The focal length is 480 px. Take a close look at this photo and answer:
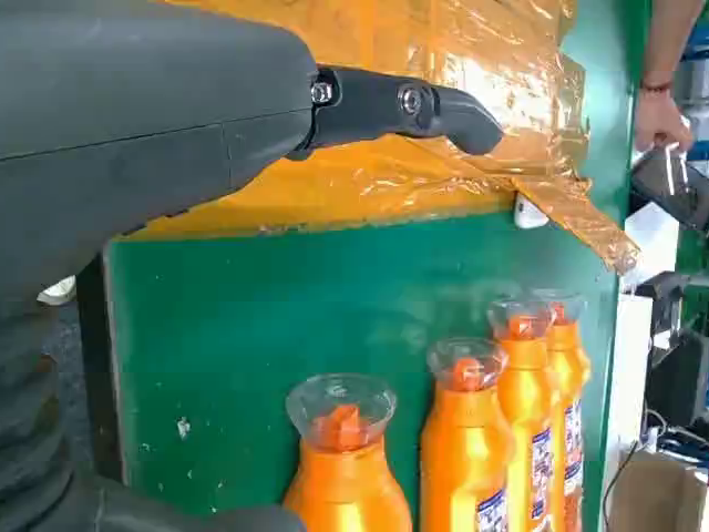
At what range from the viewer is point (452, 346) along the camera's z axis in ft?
1.246

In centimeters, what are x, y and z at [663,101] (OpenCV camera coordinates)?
(47.1, -25.1, 69.7)

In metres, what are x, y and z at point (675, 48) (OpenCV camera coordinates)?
(0.464, -0.316, 0.660)

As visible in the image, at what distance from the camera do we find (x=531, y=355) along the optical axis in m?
0.413

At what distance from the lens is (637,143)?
73.4 cm

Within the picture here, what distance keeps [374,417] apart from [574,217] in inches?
10.36

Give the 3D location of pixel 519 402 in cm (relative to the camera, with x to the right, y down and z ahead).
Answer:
(14.3, 11.9, 40.4)

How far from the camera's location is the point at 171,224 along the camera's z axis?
0.220 meters

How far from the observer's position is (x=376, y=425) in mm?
262

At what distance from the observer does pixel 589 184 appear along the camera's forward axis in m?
0.592

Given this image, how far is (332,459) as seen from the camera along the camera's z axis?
262 mm

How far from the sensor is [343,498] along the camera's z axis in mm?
263

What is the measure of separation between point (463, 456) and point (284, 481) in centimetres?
13.8

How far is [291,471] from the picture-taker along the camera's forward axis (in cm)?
28.9
